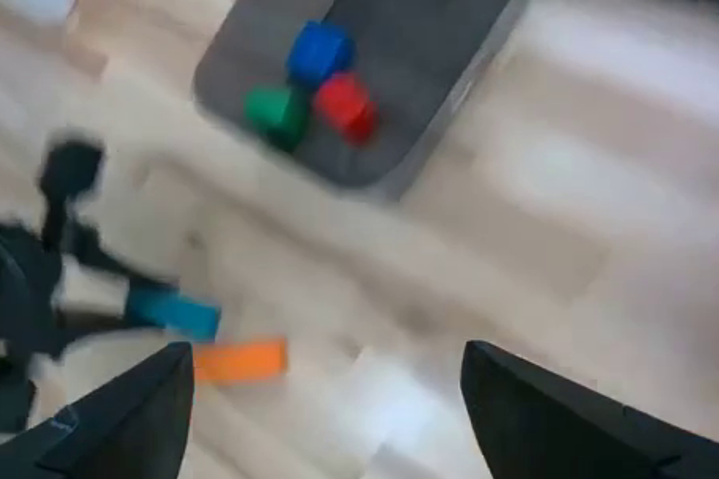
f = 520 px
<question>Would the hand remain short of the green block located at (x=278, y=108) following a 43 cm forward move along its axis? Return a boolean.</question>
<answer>False</answer>
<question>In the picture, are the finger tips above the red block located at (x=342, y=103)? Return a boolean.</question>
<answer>False.</answer>
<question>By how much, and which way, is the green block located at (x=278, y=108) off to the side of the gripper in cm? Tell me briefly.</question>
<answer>Probably 2.0 cm to the left.</answer>
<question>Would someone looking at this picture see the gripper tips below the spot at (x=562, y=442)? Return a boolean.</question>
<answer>False.</answer>
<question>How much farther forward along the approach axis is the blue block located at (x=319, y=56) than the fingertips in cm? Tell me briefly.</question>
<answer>About 28.2 cm.</answer>
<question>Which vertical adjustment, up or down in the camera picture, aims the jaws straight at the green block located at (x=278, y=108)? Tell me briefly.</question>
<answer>In the picture, up.</answer>
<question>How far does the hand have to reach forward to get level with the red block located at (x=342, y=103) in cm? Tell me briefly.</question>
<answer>It's 25.0 cm.</answer>
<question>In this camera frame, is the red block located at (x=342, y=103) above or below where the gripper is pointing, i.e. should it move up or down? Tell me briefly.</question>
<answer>In the picture, up.</answer>
